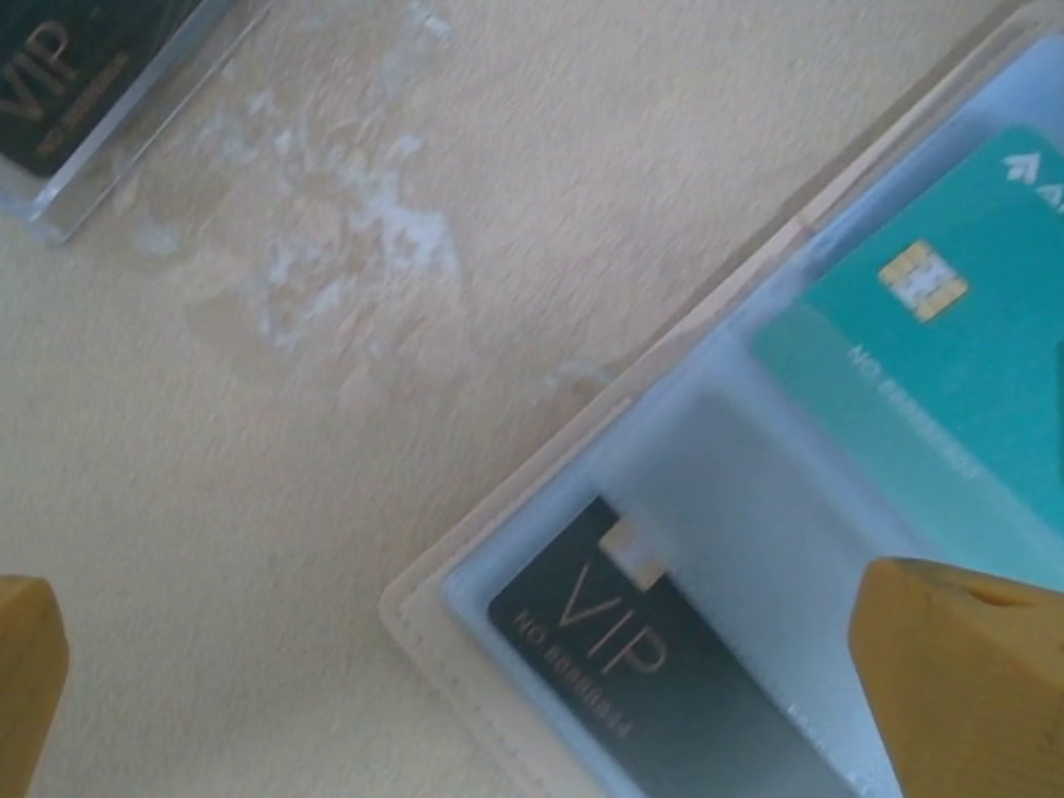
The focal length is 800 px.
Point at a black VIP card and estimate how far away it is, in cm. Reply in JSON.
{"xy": [602, 627], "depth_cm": 13.7}
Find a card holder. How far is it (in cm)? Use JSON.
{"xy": [733, 500], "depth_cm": 13.7}
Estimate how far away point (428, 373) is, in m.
0.150
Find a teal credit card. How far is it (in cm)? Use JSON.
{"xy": [944, 355], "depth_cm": 12.7}
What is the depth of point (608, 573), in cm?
13.8
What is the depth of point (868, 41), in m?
0.147
